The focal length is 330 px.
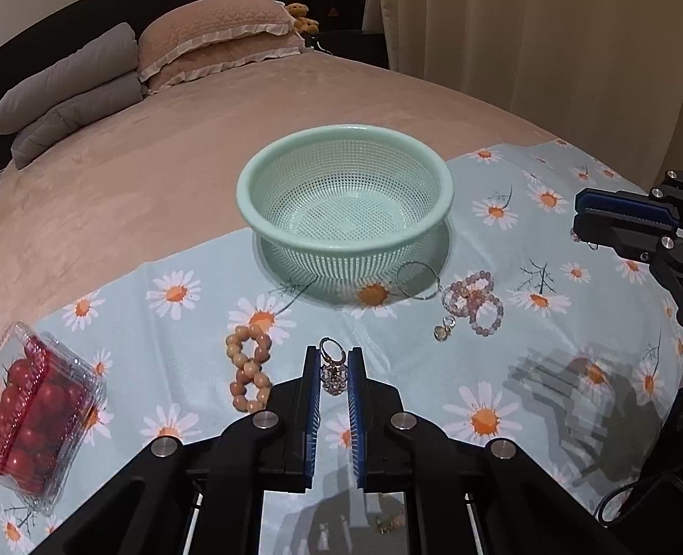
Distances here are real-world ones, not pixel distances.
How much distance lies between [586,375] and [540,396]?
0.06m

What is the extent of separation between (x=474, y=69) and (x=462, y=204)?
117.6 cm

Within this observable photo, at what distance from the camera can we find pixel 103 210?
417 mm

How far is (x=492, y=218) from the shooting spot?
36.6 cm

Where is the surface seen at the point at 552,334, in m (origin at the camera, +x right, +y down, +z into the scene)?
(0.204, 0.055, 0.266)

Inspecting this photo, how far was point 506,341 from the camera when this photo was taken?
0.880ft

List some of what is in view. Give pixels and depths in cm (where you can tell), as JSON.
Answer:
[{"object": "curtain", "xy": [545, 36], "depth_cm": 75.0}, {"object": "thin bangle", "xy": [418, 280]}, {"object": "pink bead bracelet", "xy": [476, 302]}, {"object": "daisy cloth", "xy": [545, 355], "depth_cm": 25.3}, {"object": "small silver earring", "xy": [332, 375]}, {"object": "green mesh basket", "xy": [346, 164]}]

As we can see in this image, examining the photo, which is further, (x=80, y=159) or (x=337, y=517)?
(x=80, y=159)

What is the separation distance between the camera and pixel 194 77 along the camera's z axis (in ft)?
3.35

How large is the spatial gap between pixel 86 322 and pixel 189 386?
0.16m

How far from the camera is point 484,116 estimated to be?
2.052ft

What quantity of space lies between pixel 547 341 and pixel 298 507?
0.841 feet

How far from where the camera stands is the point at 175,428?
0.21m

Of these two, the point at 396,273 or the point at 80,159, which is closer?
the point at 396,273

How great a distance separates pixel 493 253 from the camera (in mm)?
335

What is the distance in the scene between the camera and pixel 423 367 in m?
0.26

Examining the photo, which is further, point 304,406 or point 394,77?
point 394,77

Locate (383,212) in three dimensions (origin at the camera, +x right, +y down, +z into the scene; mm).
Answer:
(49, -76, 377)
